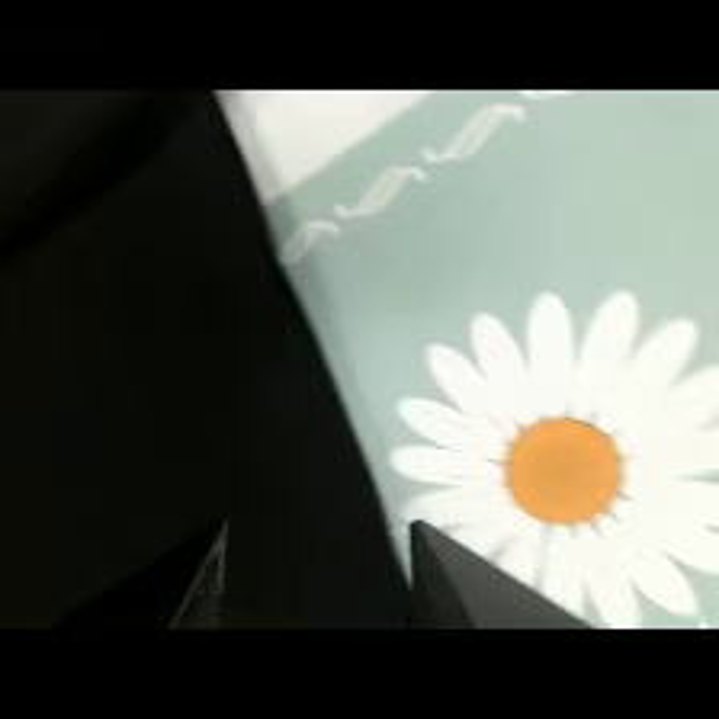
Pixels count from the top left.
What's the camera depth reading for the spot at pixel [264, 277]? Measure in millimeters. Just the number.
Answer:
277
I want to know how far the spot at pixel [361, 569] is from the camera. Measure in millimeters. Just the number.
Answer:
280
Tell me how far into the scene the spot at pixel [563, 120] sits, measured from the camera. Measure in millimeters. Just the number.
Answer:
225
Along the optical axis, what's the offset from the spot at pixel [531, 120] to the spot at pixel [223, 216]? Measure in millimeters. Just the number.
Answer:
50
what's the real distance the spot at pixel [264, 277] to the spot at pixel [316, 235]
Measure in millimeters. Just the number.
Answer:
26
